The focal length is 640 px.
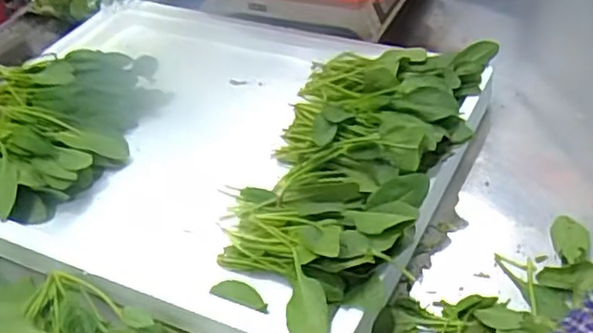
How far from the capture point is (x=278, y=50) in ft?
2.97

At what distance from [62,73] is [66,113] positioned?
78 mm

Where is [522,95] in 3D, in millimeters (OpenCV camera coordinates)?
(676, -212, 1880)

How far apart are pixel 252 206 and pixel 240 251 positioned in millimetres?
78

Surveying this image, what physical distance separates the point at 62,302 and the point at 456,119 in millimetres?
416

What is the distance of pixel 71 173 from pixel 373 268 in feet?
1.13

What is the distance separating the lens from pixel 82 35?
1.04 meters

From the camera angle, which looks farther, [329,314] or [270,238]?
[270,238]

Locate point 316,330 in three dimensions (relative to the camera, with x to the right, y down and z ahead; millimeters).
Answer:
(17, 141, 549)

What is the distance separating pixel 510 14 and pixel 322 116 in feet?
3.62

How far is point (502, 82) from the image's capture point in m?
1.83

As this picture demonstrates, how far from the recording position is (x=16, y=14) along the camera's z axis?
1.11 metres

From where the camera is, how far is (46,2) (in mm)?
1087

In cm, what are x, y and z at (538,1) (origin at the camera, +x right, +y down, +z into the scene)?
(61.8, -42.1, 161.0)

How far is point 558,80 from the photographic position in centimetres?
187.6

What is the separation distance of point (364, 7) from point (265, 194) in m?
0.32

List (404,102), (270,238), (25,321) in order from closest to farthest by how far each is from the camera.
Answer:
(25,321) → (270,238) → (404,102)

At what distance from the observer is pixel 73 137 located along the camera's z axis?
0.76 meters

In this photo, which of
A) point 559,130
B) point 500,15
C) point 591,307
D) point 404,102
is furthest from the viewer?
point 559,130

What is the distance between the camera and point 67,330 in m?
0.55

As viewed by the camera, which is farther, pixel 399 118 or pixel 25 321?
pixel 399 118

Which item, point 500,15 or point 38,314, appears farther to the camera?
point 500,15

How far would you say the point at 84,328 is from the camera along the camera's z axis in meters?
0.56
